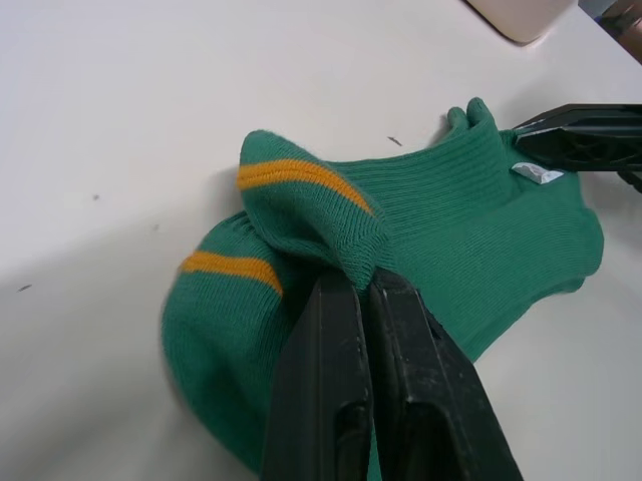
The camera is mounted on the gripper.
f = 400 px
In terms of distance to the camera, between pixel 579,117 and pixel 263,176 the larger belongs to pixel 579,117.
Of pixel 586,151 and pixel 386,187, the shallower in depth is pixel 386,187.
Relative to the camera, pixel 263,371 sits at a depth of 8.9 cm.
